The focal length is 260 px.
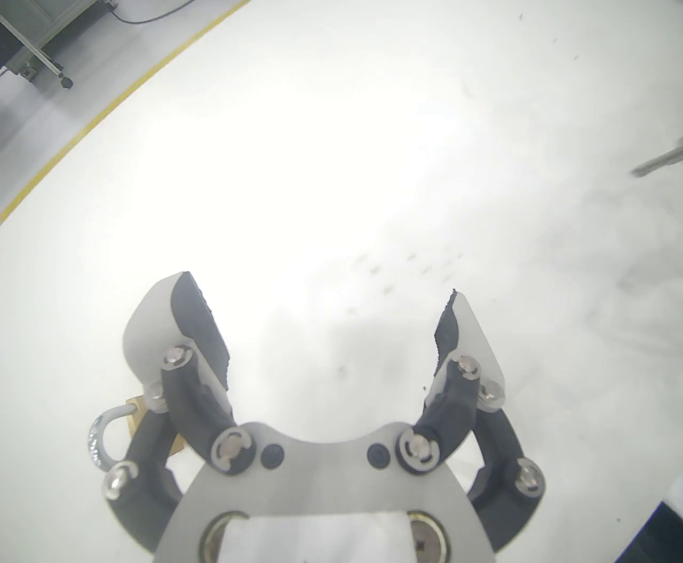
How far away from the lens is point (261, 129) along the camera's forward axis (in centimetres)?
56.2

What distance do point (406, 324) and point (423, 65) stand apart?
58.9 centimetres

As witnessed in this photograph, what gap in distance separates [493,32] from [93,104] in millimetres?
2137

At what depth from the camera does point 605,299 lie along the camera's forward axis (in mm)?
377

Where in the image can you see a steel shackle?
(100, 437)

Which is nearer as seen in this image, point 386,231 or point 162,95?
point 386,231

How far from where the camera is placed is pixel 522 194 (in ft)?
1.467

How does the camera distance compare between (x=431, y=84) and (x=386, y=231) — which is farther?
(x=431, y=84)

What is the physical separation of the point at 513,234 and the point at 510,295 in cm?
10.8

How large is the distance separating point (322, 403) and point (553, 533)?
1.224 ft

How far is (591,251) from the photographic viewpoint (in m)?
0.401

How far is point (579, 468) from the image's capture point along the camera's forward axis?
32.5 centimetres

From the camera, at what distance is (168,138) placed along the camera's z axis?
0.602 metres

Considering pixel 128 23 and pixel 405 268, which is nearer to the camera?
pixel 405 268

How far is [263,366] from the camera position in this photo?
42.1 cm

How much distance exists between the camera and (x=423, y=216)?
0.458 m

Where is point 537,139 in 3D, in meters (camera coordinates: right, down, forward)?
(0.404, -0.279, 0.473)

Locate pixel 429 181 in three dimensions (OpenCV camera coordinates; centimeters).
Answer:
(18.5, -18.8, 47.6)
